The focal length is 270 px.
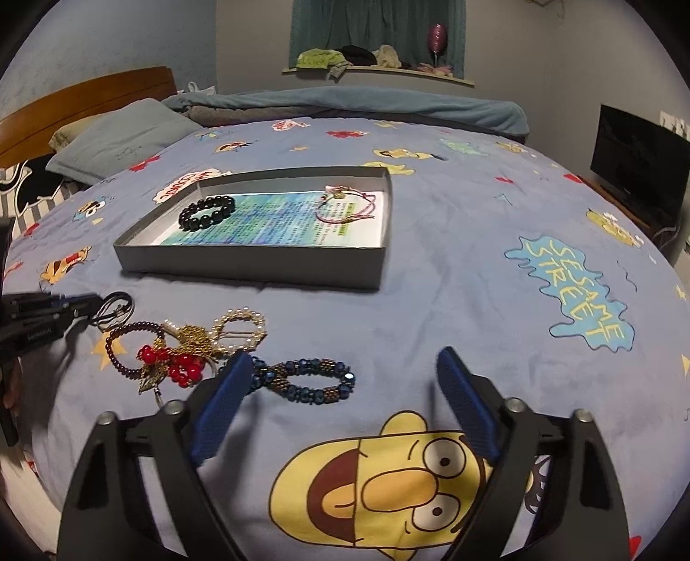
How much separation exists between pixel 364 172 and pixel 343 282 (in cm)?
19.2

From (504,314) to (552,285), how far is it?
8.2cm

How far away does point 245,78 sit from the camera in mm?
1771

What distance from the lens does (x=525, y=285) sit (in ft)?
0.639

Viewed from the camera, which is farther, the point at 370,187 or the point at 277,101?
the point at 277,101

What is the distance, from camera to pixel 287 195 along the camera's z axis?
346 millimetres

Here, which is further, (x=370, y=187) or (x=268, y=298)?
(x=370, y=187)

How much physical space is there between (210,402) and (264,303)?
11.8 centimetres

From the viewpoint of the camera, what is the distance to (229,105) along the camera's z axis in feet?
3.283

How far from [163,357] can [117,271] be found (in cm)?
19.3

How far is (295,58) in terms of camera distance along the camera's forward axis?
1.655 m

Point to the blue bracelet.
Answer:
[311,378]

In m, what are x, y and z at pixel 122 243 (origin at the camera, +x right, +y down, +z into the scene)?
(-0.260, -0.044, 0.229)

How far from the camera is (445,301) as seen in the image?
0.593ft

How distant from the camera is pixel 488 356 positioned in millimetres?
141

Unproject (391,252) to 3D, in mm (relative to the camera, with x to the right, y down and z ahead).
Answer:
(41, -25, 231)

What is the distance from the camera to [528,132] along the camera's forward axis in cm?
84.4
